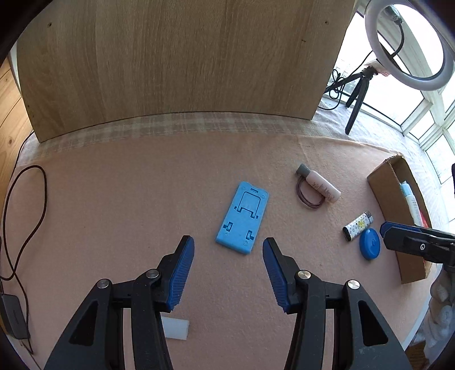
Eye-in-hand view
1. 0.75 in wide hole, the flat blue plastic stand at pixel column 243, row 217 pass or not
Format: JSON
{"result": false}
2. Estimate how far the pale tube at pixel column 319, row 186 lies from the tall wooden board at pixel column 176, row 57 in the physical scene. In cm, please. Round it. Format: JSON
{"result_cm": 26}
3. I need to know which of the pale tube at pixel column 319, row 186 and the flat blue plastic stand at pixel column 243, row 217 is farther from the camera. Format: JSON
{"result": "pale tube"}
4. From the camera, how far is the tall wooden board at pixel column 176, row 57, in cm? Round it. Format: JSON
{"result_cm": 17}
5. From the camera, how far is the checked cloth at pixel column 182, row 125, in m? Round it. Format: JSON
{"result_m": 0.23}
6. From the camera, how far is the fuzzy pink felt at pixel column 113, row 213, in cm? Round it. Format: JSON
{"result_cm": 16}
